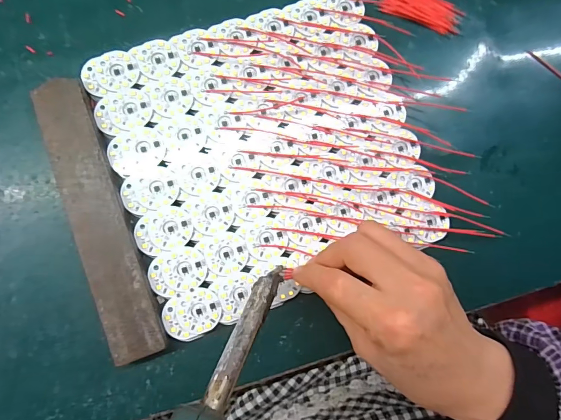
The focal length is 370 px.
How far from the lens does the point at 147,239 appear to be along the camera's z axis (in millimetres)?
268

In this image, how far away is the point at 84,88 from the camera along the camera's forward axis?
0.898 ft

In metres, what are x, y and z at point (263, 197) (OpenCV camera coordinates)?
(-0.013, -0.009, 0.278)

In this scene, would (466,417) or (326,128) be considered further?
(326,128)

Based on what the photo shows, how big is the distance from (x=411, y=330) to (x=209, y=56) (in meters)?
0.237

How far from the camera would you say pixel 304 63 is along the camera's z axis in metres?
0.289

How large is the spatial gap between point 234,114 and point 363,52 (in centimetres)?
11.5

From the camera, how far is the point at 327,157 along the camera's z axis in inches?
11.18

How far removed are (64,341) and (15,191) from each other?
0.365ft

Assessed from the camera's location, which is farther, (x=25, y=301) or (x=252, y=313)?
(x=25, y=301)

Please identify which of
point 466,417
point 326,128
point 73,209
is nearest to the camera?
point 466,417

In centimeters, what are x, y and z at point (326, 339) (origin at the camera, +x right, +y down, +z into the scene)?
(3.5, 9.7, 27.9)

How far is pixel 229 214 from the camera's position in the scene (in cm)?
27.4

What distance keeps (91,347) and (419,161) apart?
0.911ft

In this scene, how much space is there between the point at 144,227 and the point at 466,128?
269 mm

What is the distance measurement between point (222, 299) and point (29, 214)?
15.0 cm

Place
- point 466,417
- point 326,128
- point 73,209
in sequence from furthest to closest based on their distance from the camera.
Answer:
point 326,128
point 73,209
point 466,417

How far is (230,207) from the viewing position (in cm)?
27.4

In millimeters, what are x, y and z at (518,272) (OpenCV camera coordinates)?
(193, 50, 297)

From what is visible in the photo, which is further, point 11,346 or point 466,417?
point 11,346

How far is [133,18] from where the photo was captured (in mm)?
291

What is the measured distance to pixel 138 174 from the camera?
27.2cm

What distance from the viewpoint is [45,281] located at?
0.266 meters
